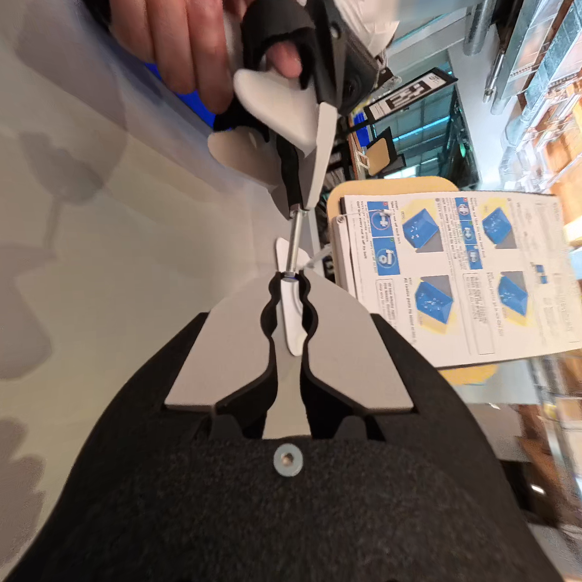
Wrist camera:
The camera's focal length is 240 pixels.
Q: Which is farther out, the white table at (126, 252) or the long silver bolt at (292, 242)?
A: The white table
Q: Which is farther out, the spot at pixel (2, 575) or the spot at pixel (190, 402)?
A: The spot at pixel (2, 575)
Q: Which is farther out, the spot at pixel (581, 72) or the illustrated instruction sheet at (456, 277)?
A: The spot at pixel (581, 72)
